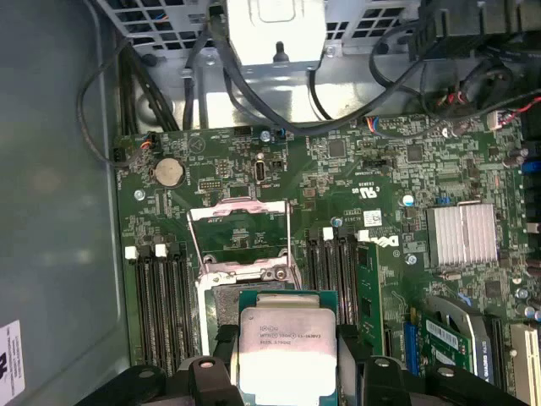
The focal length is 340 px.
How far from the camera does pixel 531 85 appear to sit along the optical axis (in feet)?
0.813

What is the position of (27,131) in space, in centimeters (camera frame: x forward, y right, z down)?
(15.2, -11.0, -3.5)

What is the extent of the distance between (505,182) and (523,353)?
12.6 cm

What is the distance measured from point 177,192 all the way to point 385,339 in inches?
7.33

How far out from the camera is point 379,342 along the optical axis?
21.5 cm

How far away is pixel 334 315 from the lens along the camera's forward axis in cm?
15.0

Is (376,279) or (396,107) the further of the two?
(396,107)

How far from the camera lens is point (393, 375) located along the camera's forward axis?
101 mm

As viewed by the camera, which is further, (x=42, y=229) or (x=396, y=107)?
(x=396, y=107)

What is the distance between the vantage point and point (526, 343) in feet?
0.783

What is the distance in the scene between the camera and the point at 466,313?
18.3 centimetres

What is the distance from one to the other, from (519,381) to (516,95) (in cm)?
21.3

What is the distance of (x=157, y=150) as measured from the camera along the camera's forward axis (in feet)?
0.798

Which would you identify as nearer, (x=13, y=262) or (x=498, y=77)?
(x=13, y=262)

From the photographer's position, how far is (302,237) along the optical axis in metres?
0.246

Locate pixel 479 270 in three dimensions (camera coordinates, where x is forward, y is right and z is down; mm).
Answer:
(249, 158, 48)

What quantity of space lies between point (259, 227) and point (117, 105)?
0.469 feet

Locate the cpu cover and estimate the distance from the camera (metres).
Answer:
(237, 207), 0.198 metres
